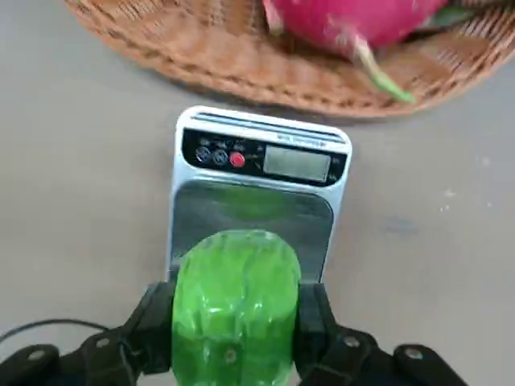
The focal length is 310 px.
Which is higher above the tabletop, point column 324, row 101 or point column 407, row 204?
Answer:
point column 324, row 101
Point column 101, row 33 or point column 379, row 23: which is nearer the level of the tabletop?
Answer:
point column 101, row 33
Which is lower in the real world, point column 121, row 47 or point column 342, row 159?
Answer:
point column 342, row 159
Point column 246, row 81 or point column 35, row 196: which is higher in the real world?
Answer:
point column 246, row 81
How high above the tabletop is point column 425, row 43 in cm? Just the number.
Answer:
2.6
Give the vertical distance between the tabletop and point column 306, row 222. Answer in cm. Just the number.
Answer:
2.3
